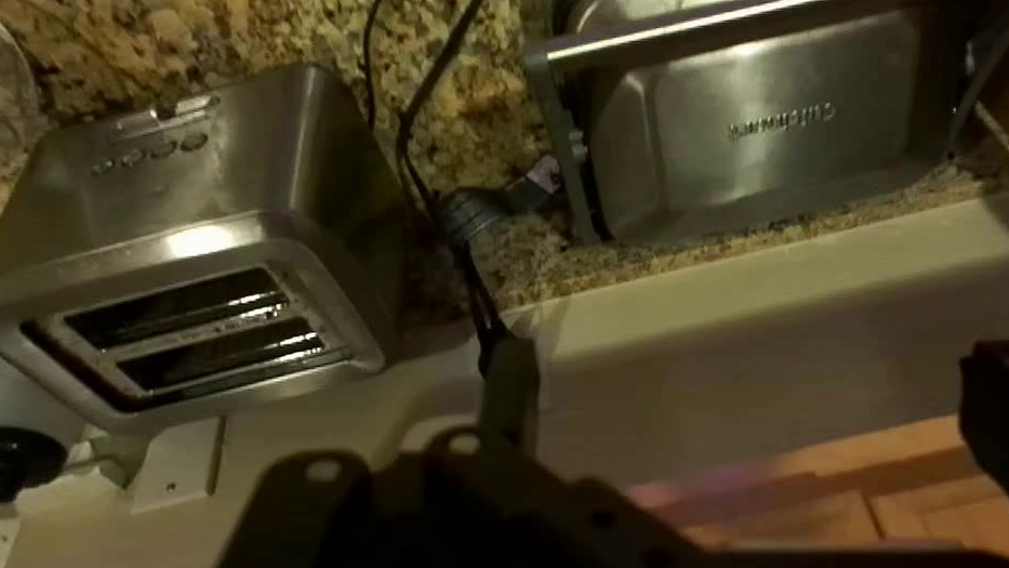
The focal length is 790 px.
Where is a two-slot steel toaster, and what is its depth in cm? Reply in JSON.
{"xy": [178, 185], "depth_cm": 55.1}
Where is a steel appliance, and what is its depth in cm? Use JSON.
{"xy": [753, 164], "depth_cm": 59.5}
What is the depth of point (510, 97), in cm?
69.3
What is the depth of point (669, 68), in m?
0.52
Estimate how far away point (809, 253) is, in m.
0.73
